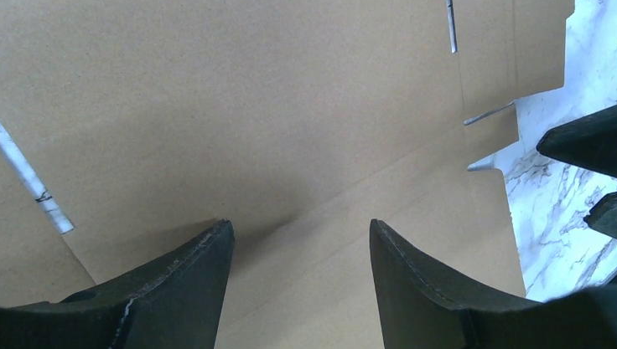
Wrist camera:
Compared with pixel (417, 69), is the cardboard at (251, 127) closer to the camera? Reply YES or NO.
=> YES
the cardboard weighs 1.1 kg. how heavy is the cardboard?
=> the cardboard weighs 1.1 kg.
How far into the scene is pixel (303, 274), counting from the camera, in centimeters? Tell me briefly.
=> Pixel (303, 274) sits 18.0 cm from the camera.
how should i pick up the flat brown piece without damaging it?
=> grip it gently by an edge, don't bend it
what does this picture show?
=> a close-up of creased brown cardboard with slots cut in it on a marble-patterned surface, with black gripper fingers at the edges.
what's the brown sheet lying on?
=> the cardboard is lying on a white and grey marble-patterned surface.
